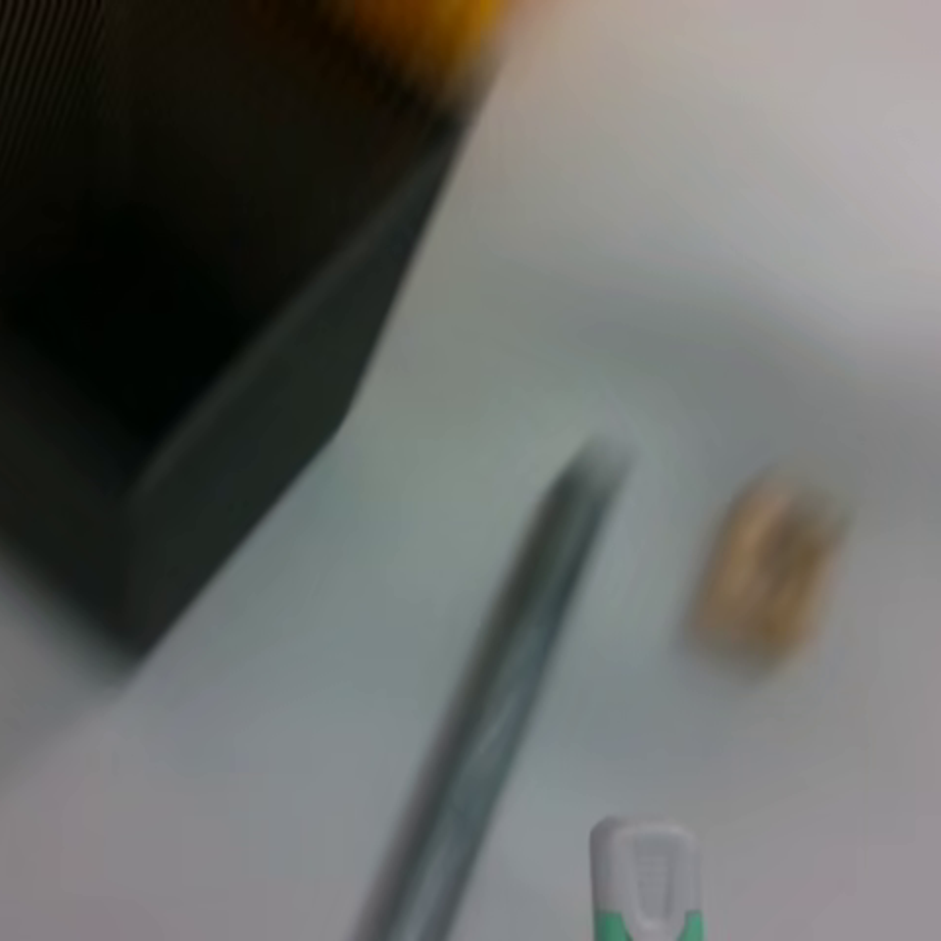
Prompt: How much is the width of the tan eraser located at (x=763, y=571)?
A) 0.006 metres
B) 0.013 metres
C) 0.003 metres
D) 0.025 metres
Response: D

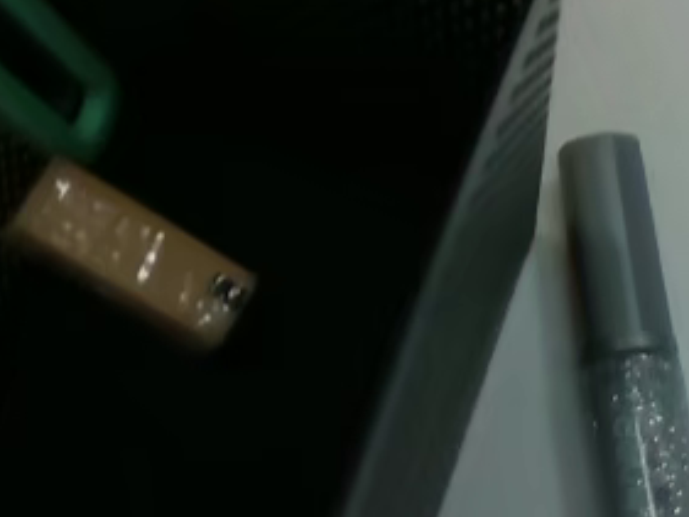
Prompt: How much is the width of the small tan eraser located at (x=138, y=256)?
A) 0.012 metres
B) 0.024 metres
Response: A

